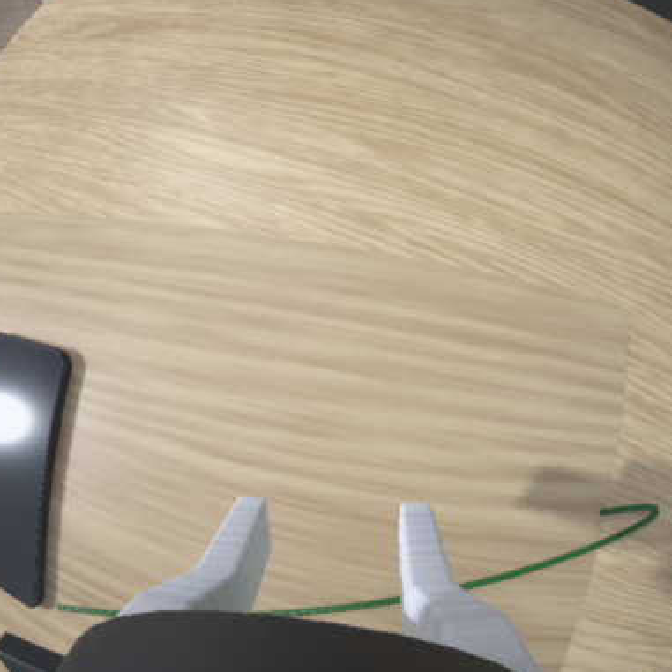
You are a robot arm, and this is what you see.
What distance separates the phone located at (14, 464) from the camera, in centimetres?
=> 19.0 cm.
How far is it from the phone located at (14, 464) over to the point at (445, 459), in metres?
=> 0.220 m.
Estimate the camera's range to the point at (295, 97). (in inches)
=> 8.9 in.
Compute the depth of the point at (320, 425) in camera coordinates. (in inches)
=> 7.3 in.
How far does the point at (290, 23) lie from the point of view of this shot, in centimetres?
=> 24.1 cm.
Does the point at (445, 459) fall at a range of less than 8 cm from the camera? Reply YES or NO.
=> NO.
